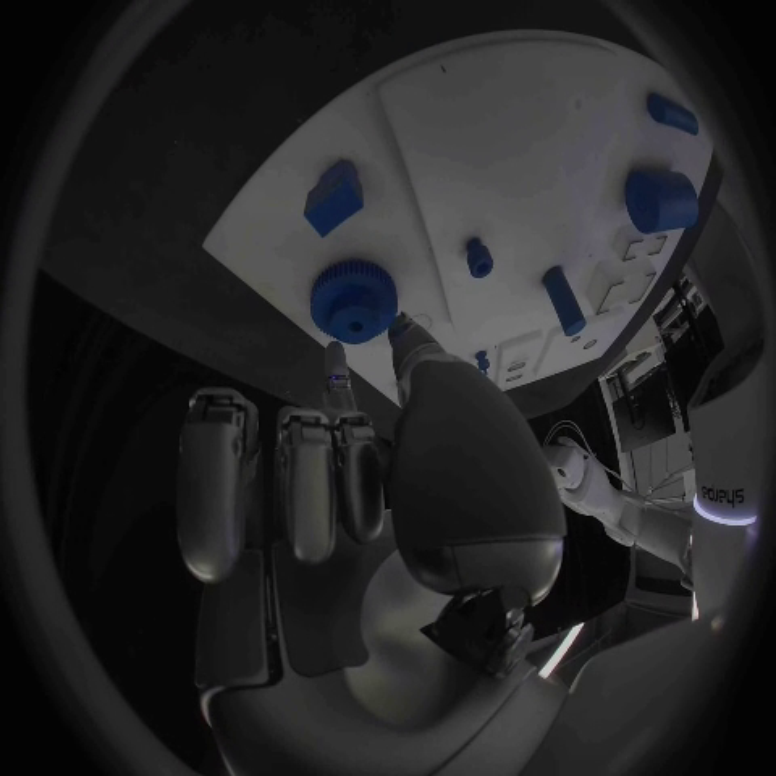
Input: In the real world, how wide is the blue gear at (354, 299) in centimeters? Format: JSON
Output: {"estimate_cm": 5.7}
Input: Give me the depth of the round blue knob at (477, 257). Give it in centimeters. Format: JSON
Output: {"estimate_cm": 9.8}
